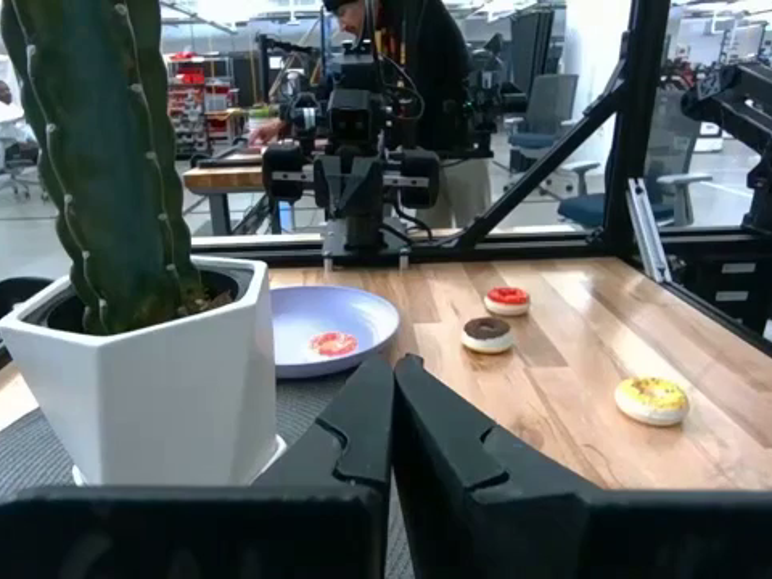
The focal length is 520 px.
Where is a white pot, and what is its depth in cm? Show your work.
Position in the image: (155, 394)
Opposite edges: (30, 386), (272, 366)
Span in pixels = √((272 - 30)² + (386 - 366)²) = 243 px
True span ≈ 12.5 cm
Distance from the camera = focal length · true span / span in pixels = 520 · 12.5 / 243 = 26.7 cm
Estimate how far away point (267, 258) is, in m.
0.741
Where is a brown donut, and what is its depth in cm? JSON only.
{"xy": [486, 328], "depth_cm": 50.3}
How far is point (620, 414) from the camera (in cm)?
38.9
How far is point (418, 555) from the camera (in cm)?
8.1
